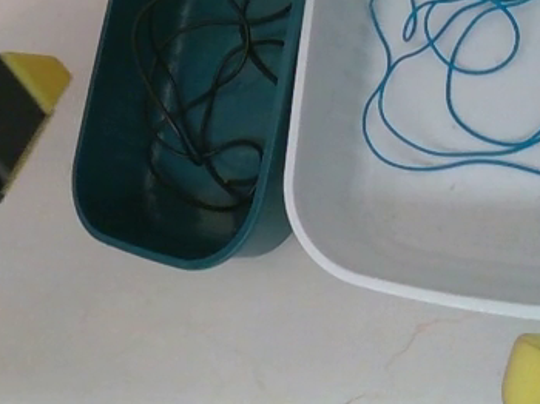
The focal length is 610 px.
(1) Determine whether the white bin @ (323, 164) is positioned to the right of the gripper in the frame. Format: JSON
Solution: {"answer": true}
(2) what's the forward distance to the white bin @ (323, 164) from the fingertips along the tool axis
(Unit: centimeters) Format: JSON
Solution: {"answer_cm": 22.0}
